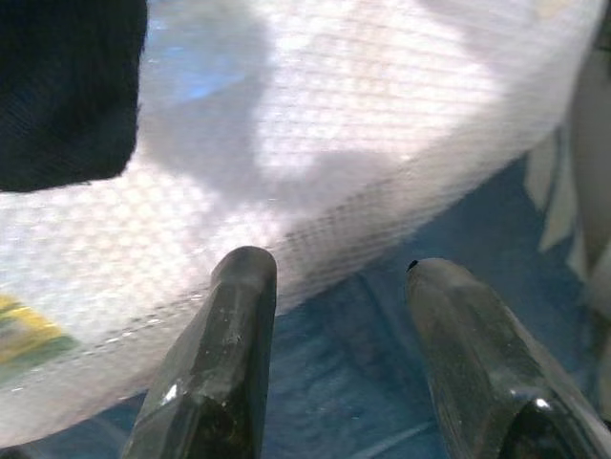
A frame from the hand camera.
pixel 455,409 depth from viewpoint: 0.070m
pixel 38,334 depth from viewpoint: 0.208m
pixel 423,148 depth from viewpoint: 0.250m
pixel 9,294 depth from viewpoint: 0.190m
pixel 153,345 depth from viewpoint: 0.242m
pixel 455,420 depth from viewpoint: 0.070m
